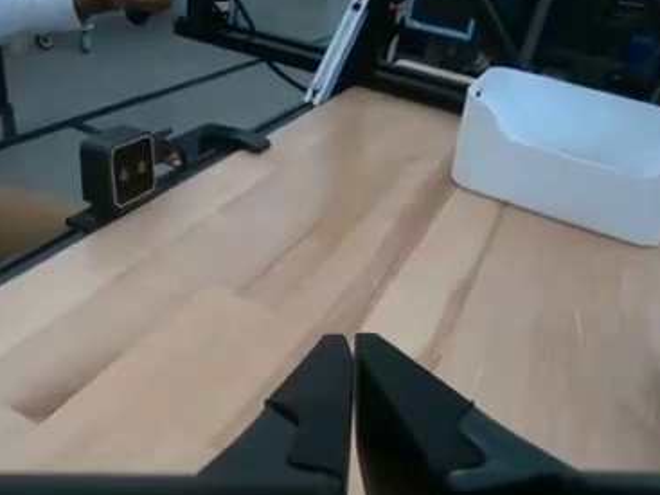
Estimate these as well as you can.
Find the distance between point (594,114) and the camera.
Point (594,114) appears at a camera distance of 58.5 cm.

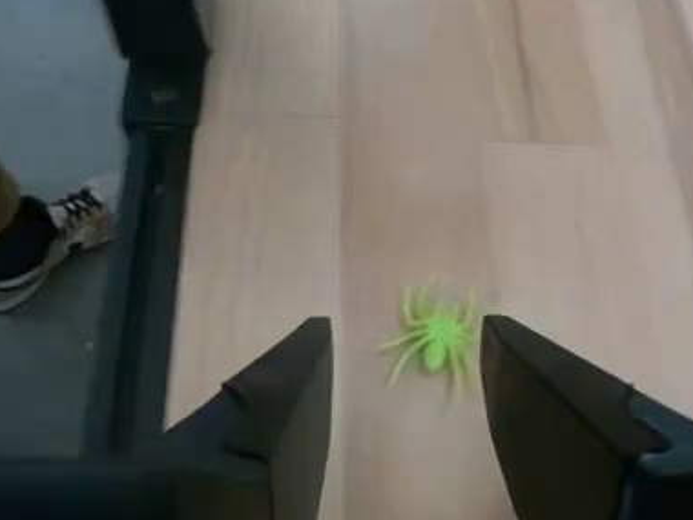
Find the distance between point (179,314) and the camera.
Point (179,314) appears at a camera distance of 18.2 cm.

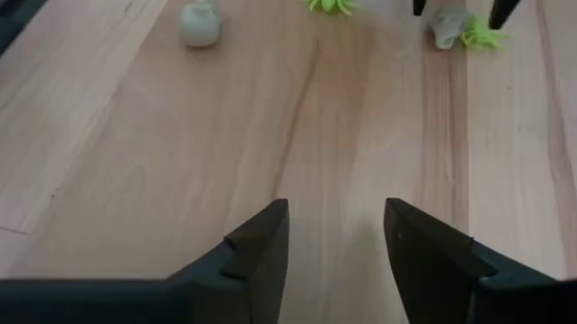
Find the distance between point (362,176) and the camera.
Point (362,176) appears at a camera distance of 13.0 cm.

